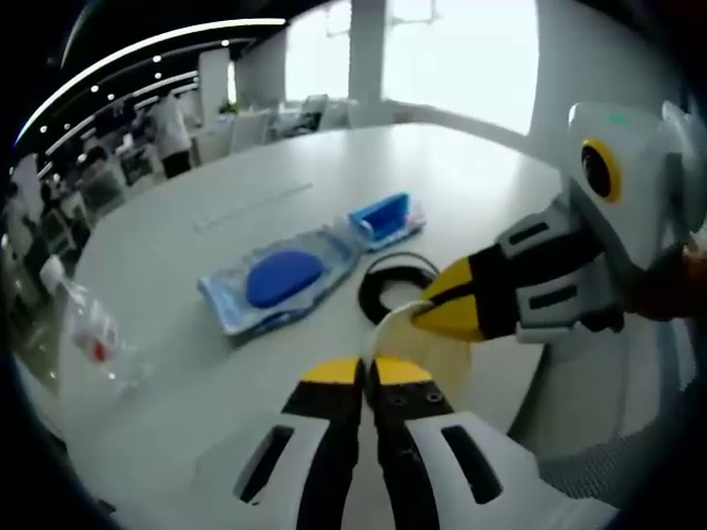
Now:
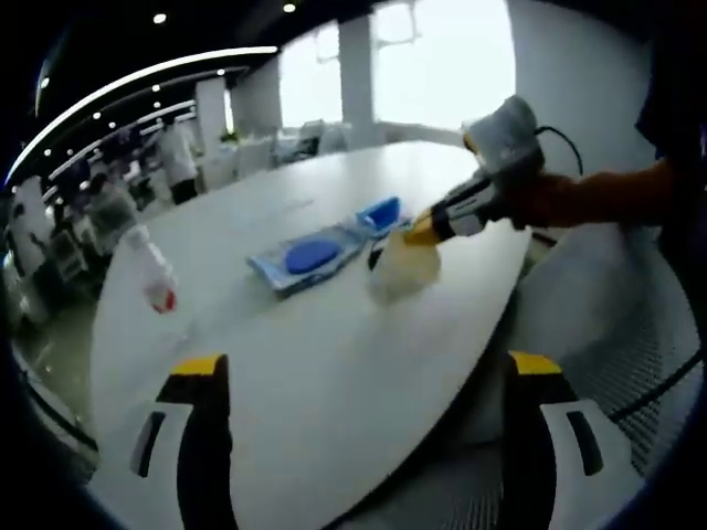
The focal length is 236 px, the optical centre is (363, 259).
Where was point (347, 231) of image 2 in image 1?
[334, 241]
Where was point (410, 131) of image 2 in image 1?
[417, 112]
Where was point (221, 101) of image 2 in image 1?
[224, 72]
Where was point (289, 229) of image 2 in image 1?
[264, 228]
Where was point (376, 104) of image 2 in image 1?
[385, 82]
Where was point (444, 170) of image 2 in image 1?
[455, 159]
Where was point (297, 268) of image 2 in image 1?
[261, 299]
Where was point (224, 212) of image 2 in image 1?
[197, 198]
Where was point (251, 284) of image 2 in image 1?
[204, 314]
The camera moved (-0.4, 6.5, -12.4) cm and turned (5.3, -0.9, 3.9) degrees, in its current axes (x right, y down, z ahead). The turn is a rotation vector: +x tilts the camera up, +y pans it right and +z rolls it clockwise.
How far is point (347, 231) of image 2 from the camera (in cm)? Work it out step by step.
In image 1: (334, 241)
Lens distortion: small
With the camera's turn undone = (334, 241) rotated by (-5.3, 0.9, -3.9) degrees = (337, 265)
Disparity in y = 265 − 231 = 34 px
Pixels from centre = 265 − 259 = 6 px
Depth = (focal length × move down − pixels from centre × move ahead) ÷ disparity = (236 × 6.5 − 6 × (-12.4)) ÷ 34 = (1534 − (-74.4)) ÷ 34 = 1608.4 ÷ 34 = 47.3 cm
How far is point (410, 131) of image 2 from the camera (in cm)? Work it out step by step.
In image 1: (417, 112)
Lens distortion: too large to triangulate
Depth by eye ≈ 240.7 cm
